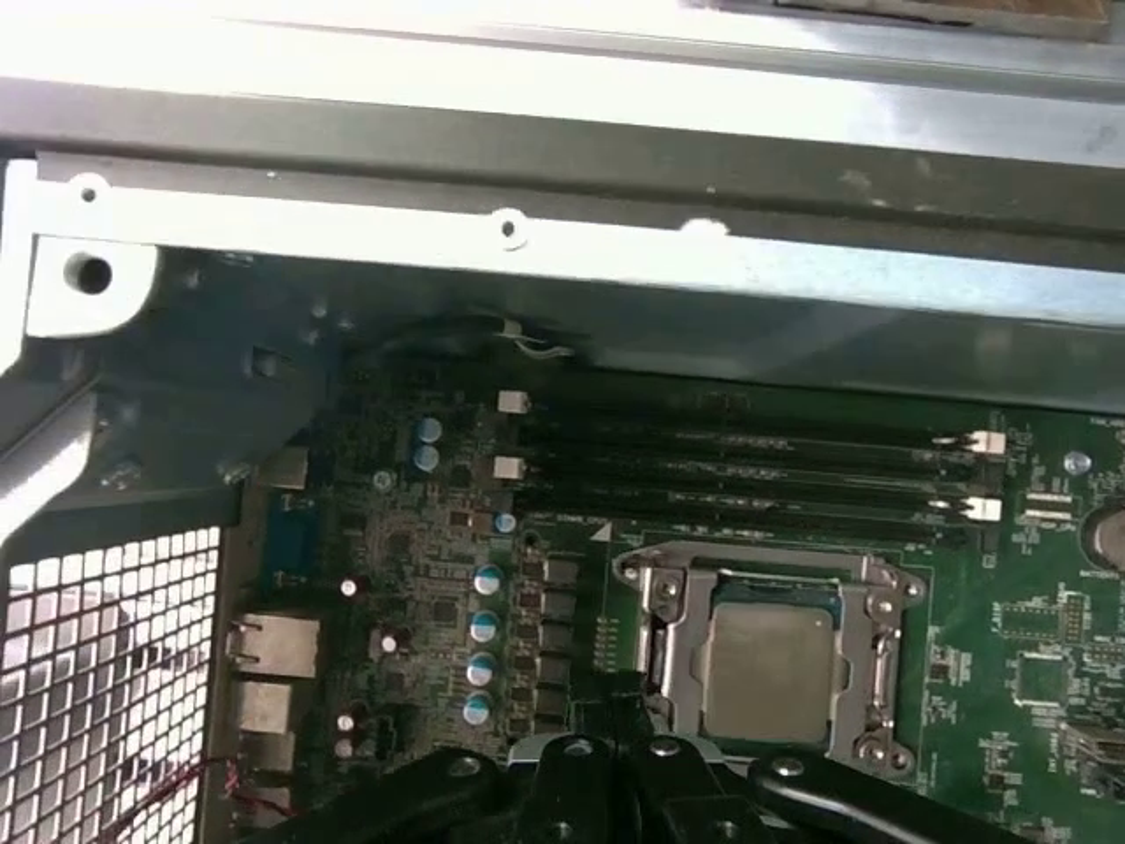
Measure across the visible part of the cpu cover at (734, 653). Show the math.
Physical size ≈ 8.4 cm
Endpoints: (637, 645), (898, 668)
Size in the image = sqrt((898 - 637)^2 + (668 - 645)^2) = 262 px
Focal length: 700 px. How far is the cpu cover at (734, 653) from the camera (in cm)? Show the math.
Distance = focal length * physical size / size in the image = 700 * 8.4 / 262 = 22.4 cm
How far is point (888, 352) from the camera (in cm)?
17.1
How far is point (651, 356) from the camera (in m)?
0.212
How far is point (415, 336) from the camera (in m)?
0.175
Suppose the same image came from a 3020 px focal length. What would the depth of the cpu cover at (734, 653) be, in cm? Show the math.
Distance = focal length * physical size / size in the image = 3020 * 8.4 / 262 = 96.8 cm
